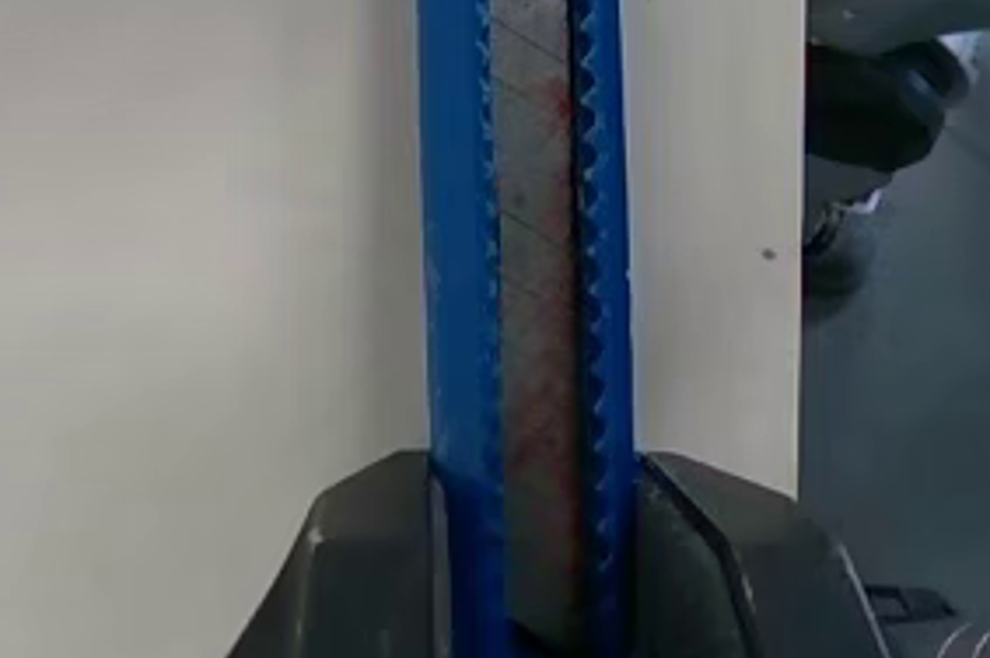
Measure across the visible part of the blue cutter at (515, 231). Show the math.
Real size ≈ 1.4 cm
Edges: (424, 234), (626, 228)
Size in pixels = √((626 - 424)² + (234 - 228)²) = 202 px
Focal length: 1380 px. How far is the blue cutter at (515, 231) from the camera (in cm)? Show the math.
Depth = focal length × real size / size in pixels = 1380 × 1.4 / 202 = 9.6 cm
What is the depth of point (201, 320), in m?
0.105
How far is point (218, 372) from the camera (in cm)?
10.5
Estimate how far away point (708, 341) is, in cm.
10.6
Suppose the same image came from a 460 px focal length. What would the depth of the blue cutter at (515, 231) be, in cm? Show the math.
Depth = focal length × real size / size in pixels = 460 × 1.4 / 202 = 3.2 cm
